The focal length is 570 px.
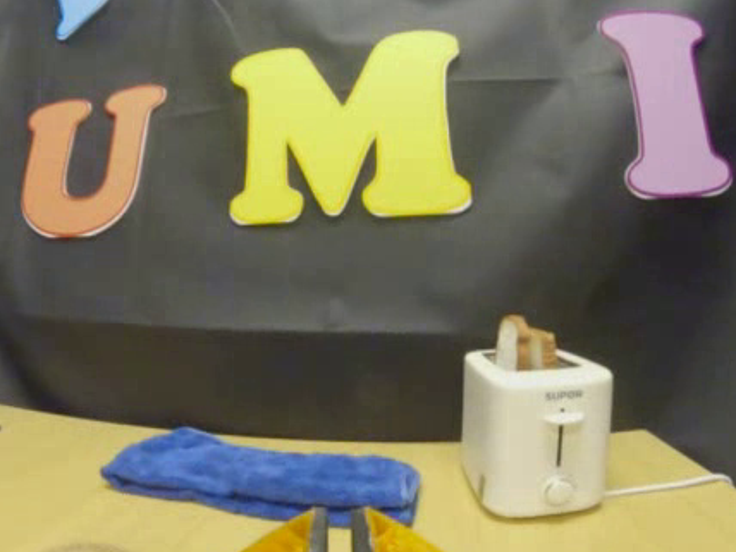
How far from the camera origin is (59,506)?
18.72 inches

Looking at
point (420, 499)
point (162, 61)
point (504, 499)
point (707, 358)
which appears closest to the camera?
point (504, 499)

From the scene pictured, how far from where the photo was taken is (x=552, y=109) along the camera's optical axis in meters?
0.709

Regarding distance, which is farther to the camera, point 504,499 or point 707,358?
point 707,358

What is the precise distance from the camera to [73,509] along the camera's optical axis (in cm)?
47.1

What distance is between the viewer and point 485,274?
0.723m

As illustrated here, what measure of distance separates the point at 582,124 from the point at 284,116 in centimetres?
44.5

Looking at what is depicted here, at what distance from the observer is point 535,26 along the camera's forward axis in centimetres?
73.2

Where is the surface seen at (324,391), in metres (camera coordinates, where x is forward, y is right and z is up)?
(0.766, -0.061, -0.186)

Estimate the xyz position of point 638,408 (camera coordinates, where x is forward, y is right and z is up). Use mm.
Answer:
(695, 384, -213)

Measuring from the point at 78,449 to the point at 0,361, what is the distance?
39.1 centimetres

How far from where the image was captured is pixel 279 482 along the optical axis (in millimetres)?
535

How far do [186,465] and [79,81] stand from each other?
0.866 meters

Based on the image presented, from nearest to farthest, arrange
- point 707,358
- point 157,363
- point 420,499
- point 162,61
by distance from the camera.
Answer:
point 420,499
point 707,358
point 157,363
point 162,61

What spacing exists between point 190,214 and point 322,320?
0.949 ft

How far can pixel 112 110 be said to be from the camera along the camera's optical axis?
0.903m

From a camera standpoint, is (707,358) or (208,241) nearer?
(707,358)

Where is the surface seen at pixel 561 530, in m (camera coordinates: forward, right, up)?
(0.452, 0.186, -0.275)

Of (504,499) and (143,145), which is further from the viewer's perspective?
(143,145)

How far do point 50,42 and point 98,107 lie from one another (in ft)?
1.047

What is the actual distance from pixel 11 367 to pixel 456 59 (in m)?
1.004

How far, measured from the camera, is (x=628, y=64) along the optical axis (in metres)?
0.658

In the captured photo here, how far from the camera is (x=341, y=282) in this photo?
2.519ft
